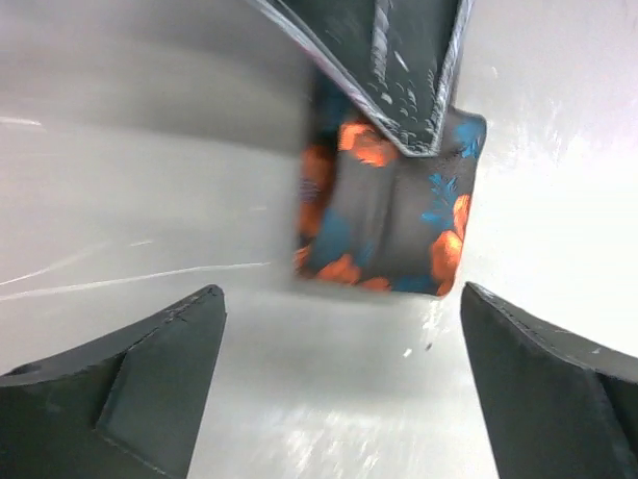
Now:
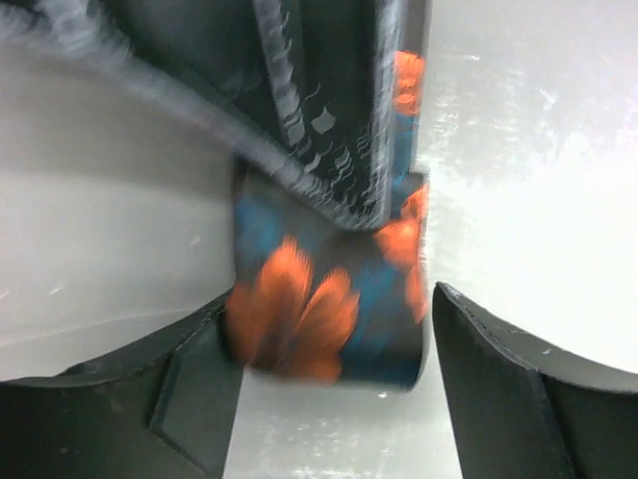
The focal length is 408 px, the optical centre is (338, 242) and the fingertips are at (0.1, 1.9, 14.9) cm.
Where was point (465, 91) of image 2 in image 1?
[486, 96]
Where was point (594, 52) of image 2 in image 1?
[593, 71]
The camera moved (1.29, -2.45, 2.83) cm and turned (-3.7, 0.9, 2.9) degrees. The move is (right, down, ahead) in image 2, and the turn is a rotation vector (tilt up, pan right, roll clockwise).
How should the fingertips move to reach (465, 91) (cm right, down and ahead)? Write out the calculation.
Same point in image 1: (486, 96)
Lens distortion: small
Corrected for the turn = (486, 96) rotated by (3.7, -0.9, -2.9) degrees = (474, 59)
Parallax in y = 59 - 91 = -32 px
Pixels from centre = 59 - 242 = -183 px
Depth = (focal length · move down - pixels from centre · move ahead) / parallax = (408 · (-2.45) - (-183) · 2.83) / (-32) = (-999.6 - (-517.89)) / (-32) = -481.71 / (-32) = 15.1 cm
Right of the camera = (x - centre x) · depth / focal length = (465 - 338) · 15.1 / 408 = 4.7 cm
Down from the camera = (y - centre y) · depth / focal length = (91 - 242) · 15.1 / 408 = -5.6 cm
From the fingertips = (right, down, depth) - fingertips = (4.7, -5.6, 15.1) - (0.1, 1.9, 14.9) = (4.6, -7.5, 0.2) cm
Would closing now pinch that exact spot? no
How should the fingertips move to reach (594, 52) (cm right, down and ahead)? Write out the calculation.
Same point in image 1: (593, 71)
Lens distortion: small
Corrected for the turn = (593, 71) rotated by (3.7, -0.9, -2.9) degrees = (582, 28)
Parallax in y = 28 - 52 = -24 px
Pixels from centre = 28 - 242 = -214 px
Depth = (focal length · move down - pixels from centre · move ahead) / parallax = (408 · (-2.45) - (-214) · 2.83) / (-24) = (-999.6 - (-605.62)) / (-24) = -393.98 / (-24) = 16.4 cm
Right of the camera ≈ 10.5 cm
Down from the camera ≈ -7.7 cm
From the fingertips = (right, down, depth) - fingertips = (10.5, -7.7, 16.4) - (0.1, 1.9, 14.9) = (10.4, -9.6, 1.5) cm
Would closing now pinch that exact spot? no
